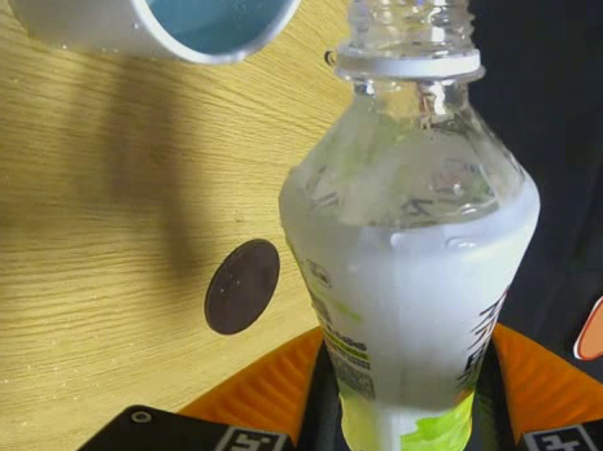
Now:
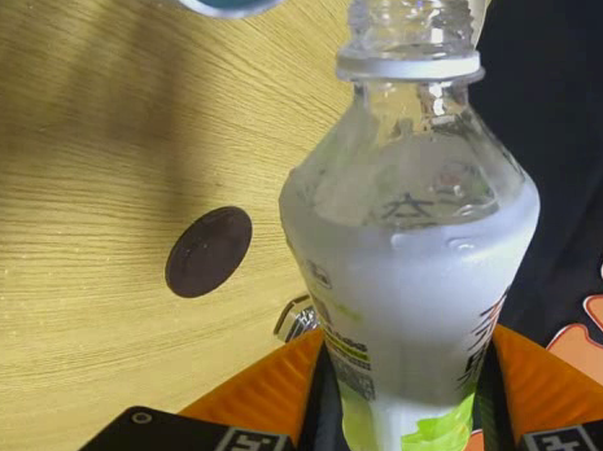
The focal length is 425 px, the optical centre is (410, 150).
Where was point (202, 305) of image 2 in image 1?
[247, 338]
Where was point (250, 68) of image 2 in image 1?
[248, 100]
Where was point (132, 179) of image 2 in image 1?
[156, 232]
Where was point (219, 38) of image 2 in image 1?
[212, 76]
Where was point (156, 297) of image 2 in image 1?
[201, 339]
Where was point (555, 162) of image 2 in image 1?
[554, 141]
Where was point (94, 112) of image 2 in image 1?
[103, 173]
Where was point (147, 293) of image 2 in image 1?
[192, 337]
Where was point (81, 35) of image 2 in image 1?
[71, 100]
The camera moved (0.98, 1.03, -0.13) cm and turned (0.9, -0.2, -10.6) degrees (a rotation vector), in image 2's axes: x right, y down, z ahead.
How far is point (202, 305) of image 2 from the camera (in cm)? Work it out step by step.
Same point in image 1: (247, 338)
Lens distortion: too large to triangulate
Depth by eye ≈ 38.0 cm
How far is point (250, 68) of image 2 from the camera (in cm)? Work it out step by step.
Same point in image 1: (248, 100)
Lens distortion: too large to triangulate
Depth by eye ≈ 28.9 cm
